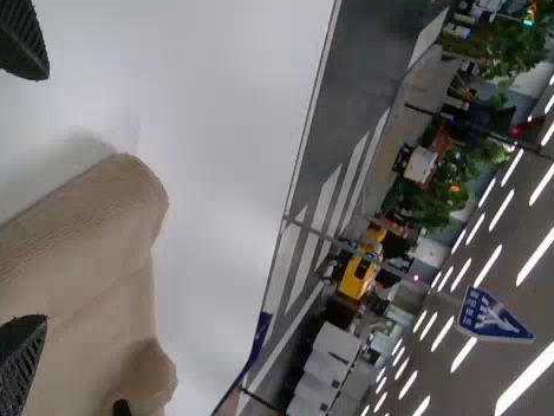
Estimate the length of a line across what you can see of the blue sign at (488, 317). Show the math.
True size ≈ 51.2 cm
Edge pixels: (461, 308), (529, 331)
Size in pixels = sqrt((529 - 461)^2 + (331 - 308)^2) = 72 px
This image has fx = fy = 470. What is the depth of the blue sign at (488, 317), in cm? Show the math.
Distance from the camera = focal length * true size / size in pixels = 470 * 51.2 / 72 = 334.2 cm
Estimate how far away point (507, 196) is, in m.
8.443
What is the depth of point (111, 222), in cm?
31.5
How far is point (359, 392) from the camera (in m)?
9.540
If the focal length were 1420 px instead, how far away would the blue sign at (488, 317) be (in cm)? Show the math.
Distance from the camera = focal length * true size / size in pixels = 1420 * 51.2 / 72 = 1009.8 cm
